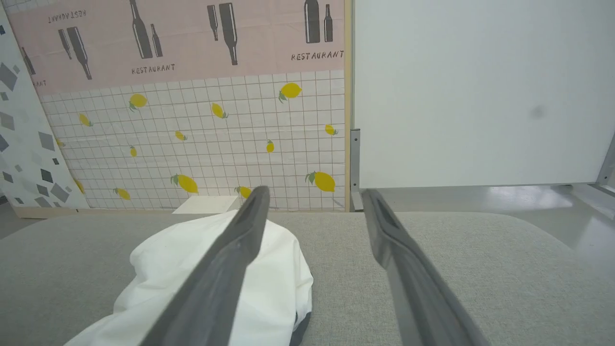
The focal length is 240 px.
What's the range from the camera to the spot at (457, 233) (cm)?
Depth: 35.9 centimeters.
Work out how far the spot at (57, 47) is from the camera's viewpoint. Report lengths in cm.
79.1 centimeters or so.
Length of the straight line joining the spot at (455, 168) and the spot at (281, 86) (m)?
It comes to 0.782 meters.
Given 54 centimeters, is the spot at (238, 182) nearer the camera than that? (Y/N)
N
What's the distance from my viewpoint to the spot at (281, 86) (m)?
That's 0.766 meters.
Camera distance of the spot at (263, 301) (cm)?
Its depth is about 18.9 centimeters.
